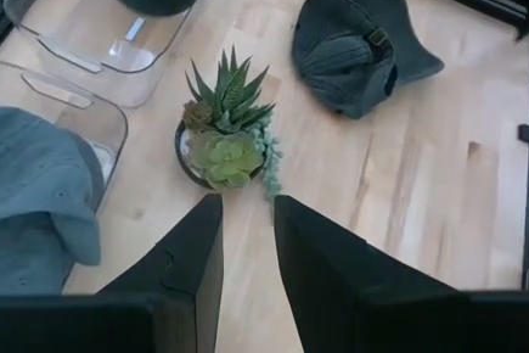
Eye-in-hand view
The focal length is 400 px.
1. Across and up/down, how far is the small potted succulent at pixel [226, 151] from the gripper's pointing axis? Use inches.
Go 0.3 in to the right and 3.8 in down.
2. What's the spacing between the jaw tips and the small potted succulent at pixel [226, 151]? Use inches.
The gap is 11.7 in.
